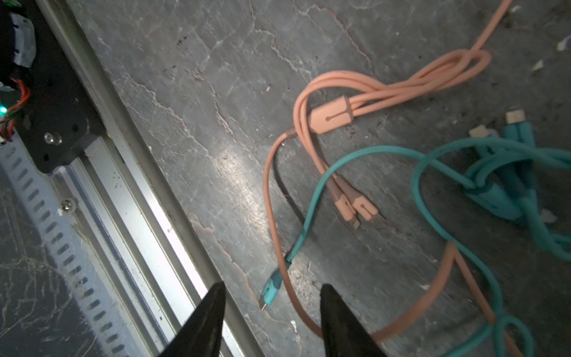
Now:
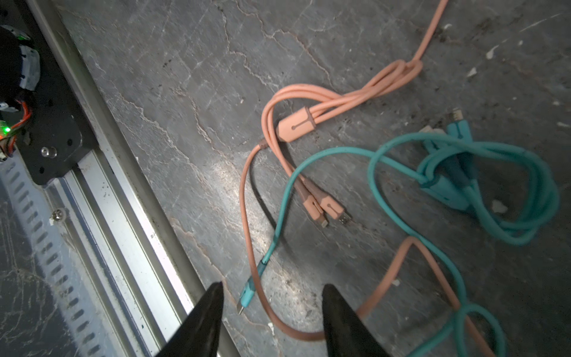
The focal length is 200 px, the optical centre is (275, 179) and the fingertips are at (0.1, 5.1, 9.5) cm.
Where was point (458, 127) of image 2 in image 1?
[519, 129]
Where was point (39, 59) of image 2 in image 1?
[33, 31]
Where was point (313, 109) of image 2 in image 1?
[353, 100]
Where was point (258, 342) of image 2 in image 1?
[280, 338]
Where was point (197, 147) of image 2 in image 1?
[217, 138]
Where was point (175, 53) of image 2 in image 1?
[190, 29]
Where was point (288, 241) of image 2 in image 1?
[314, 242]
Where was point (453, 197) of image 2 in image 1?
[503, 206]
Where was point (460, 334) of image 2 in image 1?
[501, 348]
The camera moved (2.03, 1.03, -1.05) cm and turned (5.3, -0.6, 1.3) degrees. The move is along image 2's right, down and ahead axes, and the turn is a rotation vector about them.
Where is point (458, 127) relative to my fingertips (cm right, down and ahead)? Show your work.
In image 1: (519, 129)
Lens distortion: small
Corrected for the turn = (519, 129) rotated by (-5.3, 0.6, -1.3) degrees = (518, 142)
Disparity in x = 518 - 458 = 60 px
Pixels from centre = 518 - 275 = 243 px
Depth = (focal length * move right - pixels from centre * move ahead) / disparity = (200 * 2.03 - 243 * (-1.05)) / 60 = (406 - (-255.15)) / 60 = 661.15 / 60 = 11.0 cm
Right of the camera ~ 10.1 cm
Down from the camera ~ -2.7 cm
From the fingertips = (right, down, depth) - fingertips = (10.1, -2.7, 11.0) - (0.1, 5.1, 9.5) = (10.0, -7.8, 1.5) cm
Between the fingers? no
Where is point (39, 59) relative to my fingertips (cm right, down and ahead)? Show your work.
In image 1: (33, 31)
Lens distortion: small
Corrected for the turn = (33, 31) rotated by (-5.3, 0.6, -1.3) degrees = (49, 64)
Disparity in x = 49 - 39 = 10 px
Pixels from centre = 49 - 275 = -226 px
Depth = (focal length * move right - pixels from centre * move ahead) / disparity = (200 * 2.03 - (-226) * (-1.05)) / 10 = (406 - 237.3) / 10 = 168.7 / 10 = 16.9 cm
Right of the camera ~ -20.0 cm
Down from the camera ~ -9.4 cm
From the fingertips = (right, down, depth) - fingertips = (-20.0, -9.4, 16.9) - (0.1, 5.1, 9.5) = (-20.1, -14.5, 7.4) cm
Between the fingers? no
